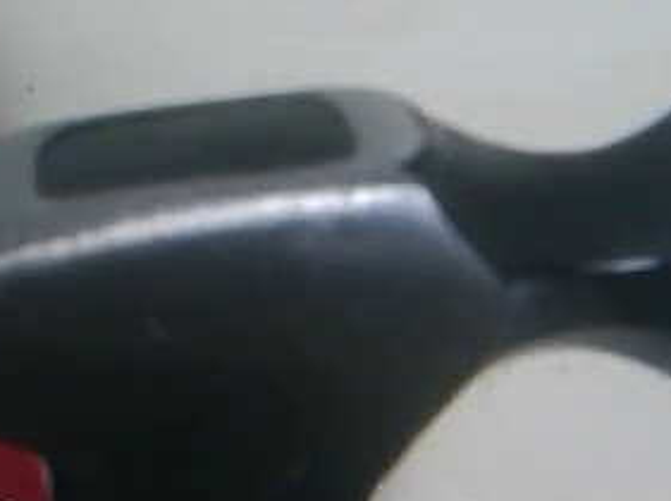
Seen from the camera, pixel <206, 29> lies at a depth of 27 cm.
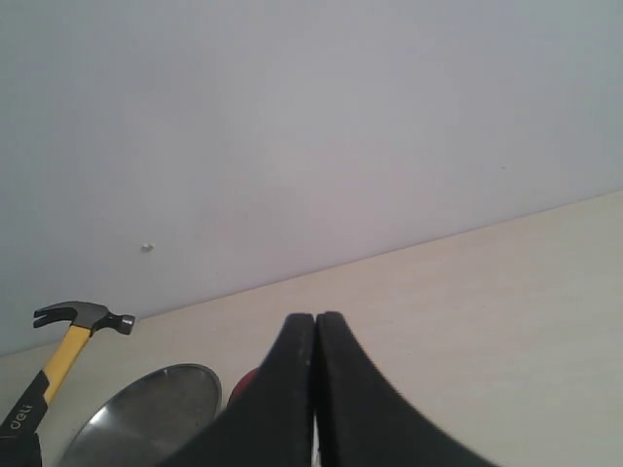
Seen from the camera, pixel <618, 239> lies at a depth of 56 cm.
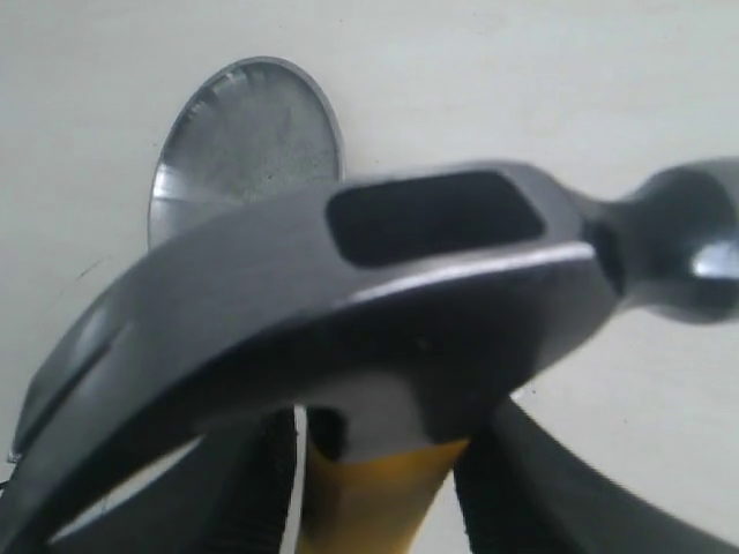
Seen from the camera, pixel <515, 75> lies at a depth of 29 cm.
